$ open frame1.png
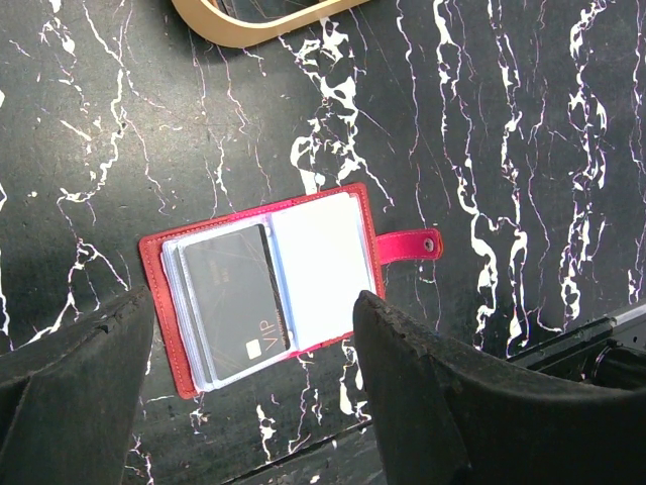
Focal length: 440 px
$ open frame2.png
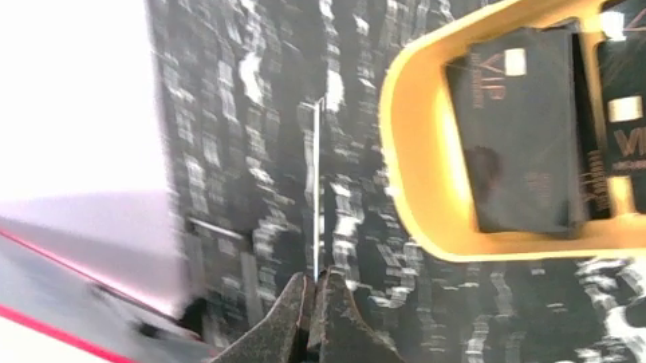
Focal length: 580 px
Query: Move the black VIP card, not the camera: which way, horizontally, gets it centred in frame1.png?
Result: Right.
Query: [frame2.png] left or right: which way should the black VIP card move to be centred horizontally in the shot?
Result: Left.
